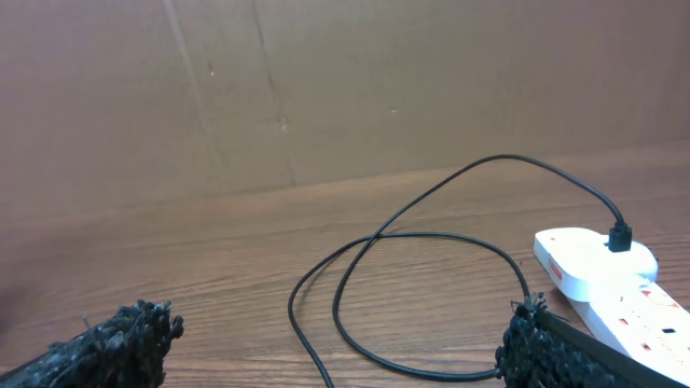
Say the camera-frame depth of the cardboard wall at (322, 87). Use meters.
The camera is 0.581 m from the cardboard wall at (322, 87).

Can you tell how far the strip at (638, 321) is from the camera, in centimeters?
Close to 25.4 cm.

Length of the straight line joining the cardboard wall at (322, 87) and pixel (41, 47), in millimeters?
It comes to 486 mm.

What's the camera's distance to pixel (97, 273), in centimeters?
Roughly 49.7 cm from the viewpoint.

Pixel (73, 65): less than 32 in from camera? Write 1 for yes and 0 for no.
1

